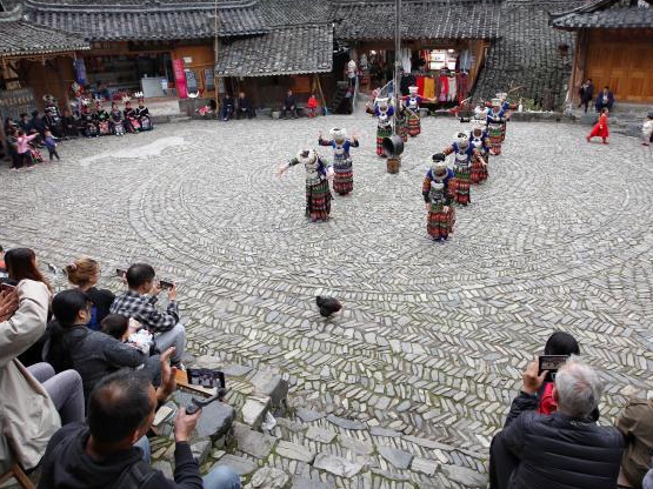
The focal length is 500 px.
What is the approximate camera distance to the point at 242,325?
23.4 feet

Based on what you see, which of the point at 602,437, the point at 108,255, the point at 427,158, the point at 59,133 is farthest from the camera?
the point at 59,133

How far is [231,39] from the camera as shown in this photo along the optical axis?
2417 centimetres

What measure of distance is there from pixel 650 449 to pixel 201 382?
4048 millimetres

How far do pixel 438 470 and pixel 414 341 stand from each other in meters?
2.23

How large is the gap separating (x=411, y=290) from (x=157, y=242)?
5216 mm

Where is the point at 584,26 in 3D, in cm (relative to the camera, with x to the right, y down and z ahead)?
(977, -827, 1772)

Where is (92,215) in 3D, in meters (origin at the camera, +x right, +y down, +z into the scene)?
(-5.25, -0.68, 11.72)

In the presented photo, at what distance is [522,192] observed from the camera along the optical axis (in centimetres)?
1175

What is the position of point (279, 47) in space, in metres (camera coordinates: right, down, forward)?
(-2.12, -9.19, 22.99)

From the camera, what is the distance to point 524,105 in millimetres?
20825

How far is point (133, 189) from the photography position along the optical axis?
1347cm

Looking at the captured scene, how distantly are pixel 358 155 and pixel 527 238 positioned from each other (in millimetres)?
7289

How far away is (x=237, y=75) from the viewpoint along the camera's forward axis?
2210cm

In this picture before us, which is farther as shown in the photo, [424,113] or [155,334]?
[424,113]

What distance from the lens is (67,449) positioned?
8.56 feet

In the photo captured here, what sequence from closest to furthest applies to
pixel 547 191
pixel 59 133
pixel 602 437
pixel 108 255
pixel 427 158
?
pixel 602 437, pixel 108 255, pixel 547 191, pixel 427 158, pixel 59 133

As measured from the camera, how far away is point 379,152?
49.2 feet

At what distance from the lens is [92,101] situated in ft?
76.1

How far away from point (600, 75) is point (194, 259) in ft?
60.5

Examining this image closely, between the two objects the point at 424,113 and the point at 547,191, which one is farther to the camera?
the point at 424,113

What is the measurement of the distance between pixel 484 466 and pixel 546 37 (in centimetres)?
2509

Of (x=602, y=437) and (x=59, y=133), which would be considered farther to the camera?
(x=59, y=133)
